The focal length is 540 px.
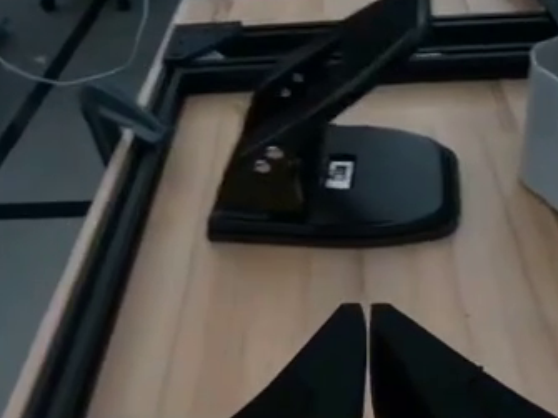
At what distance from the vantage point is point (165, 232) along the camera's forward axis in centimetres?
33.4

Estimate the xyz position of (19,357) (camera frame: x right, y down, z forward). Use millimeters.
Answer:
(-570, 329, 1222)

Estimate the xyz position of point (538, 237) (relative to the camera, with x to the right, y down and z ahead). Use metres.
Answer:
(0.149, 0.016, 0.297)

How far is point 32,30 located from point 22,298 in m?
1.59

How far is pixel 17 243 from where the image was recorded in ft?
4.92

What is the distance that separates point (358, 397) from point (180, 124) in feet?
1.21

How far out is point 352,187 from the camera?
32.7 centimetres

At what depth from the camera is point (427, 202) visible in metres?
0.31

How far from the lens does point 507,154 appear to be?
0.35 m

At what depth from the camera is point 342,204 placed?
0.32 m

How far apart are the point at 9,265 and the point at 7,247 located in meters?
0.08

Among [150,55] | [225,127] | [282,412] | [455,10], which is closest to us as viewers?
[282,412]

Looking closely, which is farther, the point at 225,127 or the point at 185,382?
the point at 225,127

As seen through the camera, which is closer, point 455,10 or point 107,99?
point 107,99

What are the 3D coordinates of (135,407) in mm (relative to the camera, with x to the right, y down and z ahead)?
(-66, 93, 253)

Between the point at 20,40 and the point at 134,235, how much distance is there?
2.46 metres

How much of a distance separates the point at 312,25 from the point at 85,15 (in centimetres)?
239.0

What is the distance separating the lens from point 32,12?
8.711 ft

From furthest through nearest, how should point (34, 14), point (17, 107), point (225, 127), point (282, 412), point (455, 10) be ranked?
point (34, 14)
point (17, 107)
point (455, 10)
point (225, 127)
point (282, 412)

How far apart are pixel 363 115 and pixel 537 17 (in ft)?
0.60

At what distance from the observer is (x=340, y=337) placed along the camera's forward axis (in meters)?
0.09

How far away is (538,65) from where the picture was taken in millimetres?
277

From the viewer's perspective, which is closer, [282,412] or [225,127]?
[282,412]
